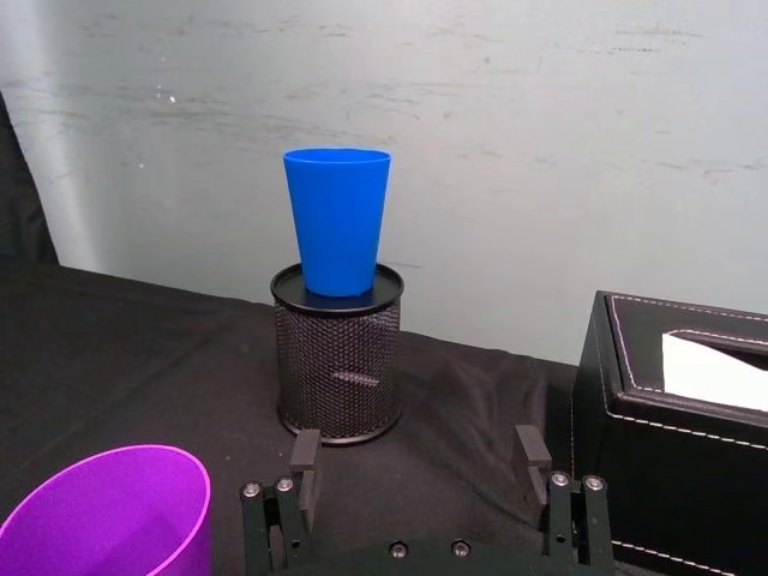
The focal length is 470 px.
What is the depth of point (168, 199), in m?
0.84
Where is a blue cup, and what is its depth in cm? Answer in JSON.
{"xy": [337, 185], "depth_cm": 25.1}
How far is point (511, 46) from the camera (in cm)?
58.8
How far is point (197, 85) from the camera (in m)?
0.74
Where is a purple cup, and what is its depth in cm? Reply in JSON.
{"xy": [124, 513], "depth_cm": 18.6}
